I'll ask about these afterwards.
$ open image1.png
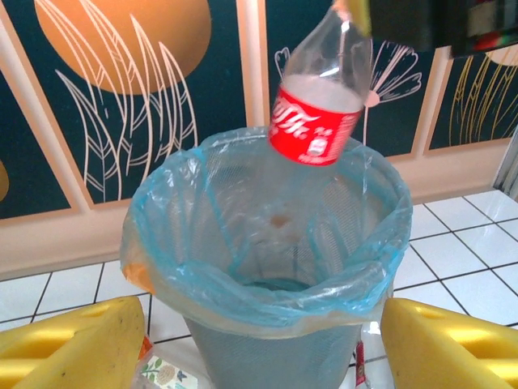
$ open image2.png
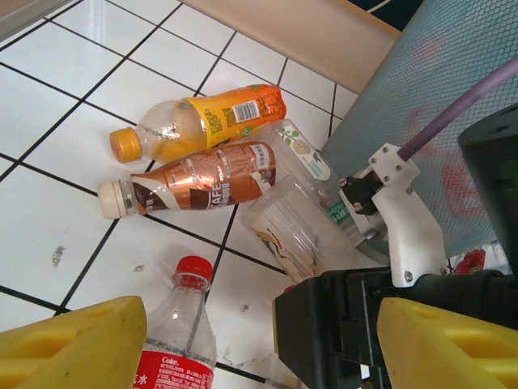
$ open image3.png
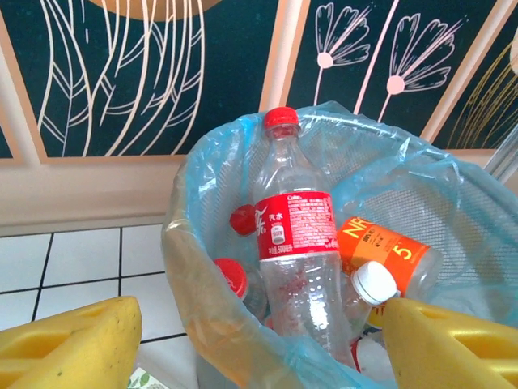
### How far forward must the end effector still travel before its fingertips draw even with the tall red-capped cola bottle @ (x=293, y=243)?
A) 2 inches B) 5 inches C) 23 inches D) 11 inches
B

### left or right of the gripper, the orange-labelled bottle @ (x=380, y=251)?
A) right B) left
A

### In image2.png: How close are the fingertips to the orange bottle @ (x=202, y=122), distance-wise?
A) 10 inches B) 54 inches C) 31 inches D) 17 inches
A

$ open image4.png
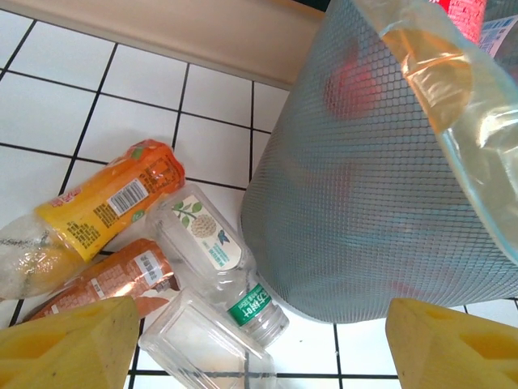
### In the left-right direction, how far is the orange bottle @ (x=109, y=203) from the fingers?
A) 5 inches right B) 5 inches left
B

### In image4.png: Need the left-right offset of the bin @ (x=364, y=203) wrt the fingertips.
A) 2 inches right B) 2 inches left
A

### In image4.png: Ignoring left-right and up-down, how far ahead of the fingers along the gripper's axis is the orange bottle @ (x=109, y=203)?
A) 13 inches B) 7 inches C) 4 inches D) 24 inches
B

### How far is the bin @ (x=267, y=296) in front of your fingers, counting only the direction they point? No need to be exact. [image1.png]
4 inches

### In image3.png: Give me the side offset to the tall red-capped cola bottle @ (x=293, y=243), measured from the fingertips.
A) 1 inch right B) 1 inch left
A

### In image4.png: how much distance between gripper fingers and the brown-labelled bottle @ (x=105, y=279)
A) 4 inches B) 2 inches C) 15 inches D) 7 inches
D

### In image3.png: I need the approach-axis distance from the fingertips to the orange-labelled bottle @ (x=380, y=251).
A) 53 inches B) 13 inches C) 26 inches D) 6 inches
D

